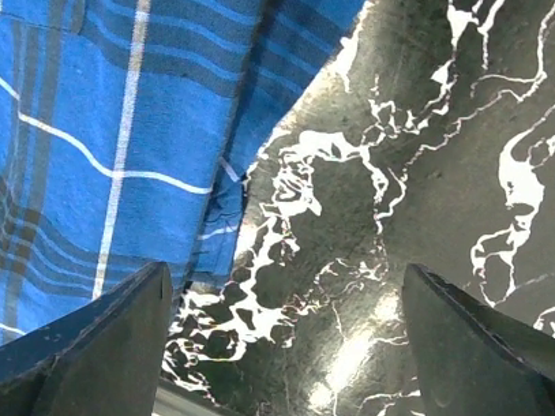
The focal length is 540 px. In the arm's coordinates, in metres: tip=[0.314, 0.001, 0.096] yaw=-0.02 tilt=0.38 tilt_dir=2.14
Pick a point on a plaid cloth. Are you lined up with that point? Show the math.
Plaid cloth: at (85, 45)
Where the gripper would land: (333, 138)
Offset right in the image ≈ -0.087 m
Offset up in the image ≈ 0.042 m
Image right, in the arm's axes = (cos(yaw), sin(yaw)) = (cos(-0.02), sin(-0.02)) = (1.000, -0.020)
Image up, in the arm's axes = (-sin(yaw), cos(yaw)) = (0.020, 1.000)
Move = offset right × image right + offset up × image up = -0.087 × (1.000, -0.020) + 0.042 × (0.020, 1.000) = (-0.086, 0.044) m
Goal = tip + move = (0.314, 0.001) + (-0.086, 0.044) = (0.228, 0.045) m
Distance to move = √((-0.086)² + 0.044²) = 0.097 m
Lined up (within 0.02 m)? 0.097 ≥ 0.02, so no
